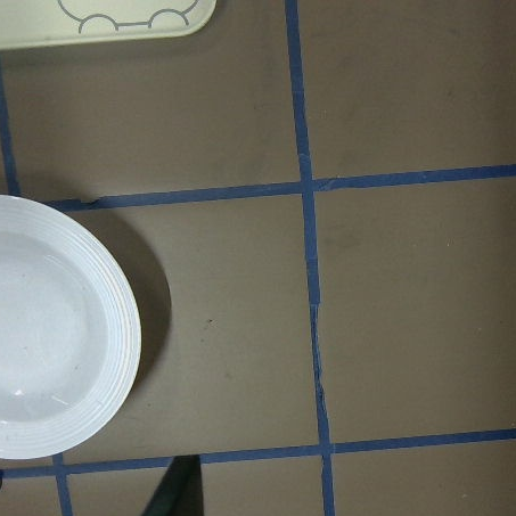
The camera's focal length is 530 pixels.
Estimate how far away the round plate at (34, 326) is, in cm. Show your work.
True span ≈ 21.3 cm
Edges: (47, 206), (47, 456)
Apparent span = 456 − 206 = 250 px
Distance = focal length × true span / apparent span = 530 × 21.3 / 250 = 45.2 cm
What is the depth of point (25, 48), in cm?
42.3
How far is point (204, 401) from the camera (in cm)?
47.8
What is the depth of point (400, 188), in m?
0.451
